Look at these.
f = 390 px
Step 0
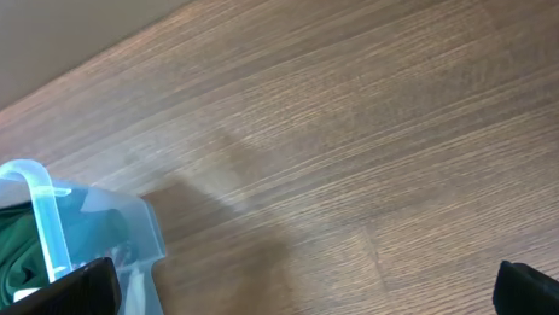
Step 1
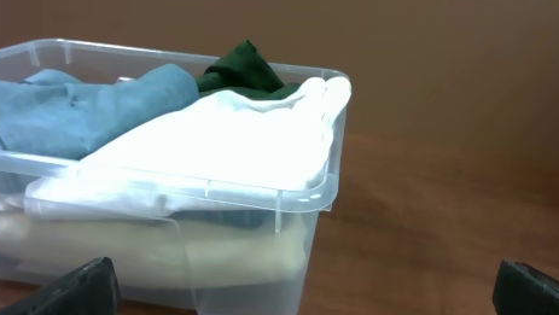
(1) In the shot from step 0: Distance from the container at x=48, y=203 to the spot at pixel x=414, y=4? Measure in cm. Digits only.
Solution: 31.5
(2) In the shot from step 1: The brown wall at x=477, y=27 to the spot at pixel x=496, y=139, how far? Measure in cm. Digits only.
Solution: 17.4
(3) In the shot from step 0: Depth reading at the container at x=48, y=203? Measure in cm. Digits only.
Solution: 19.5
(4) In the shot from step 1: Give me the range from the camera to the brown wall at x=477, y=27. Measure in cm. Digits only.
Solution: 49.8
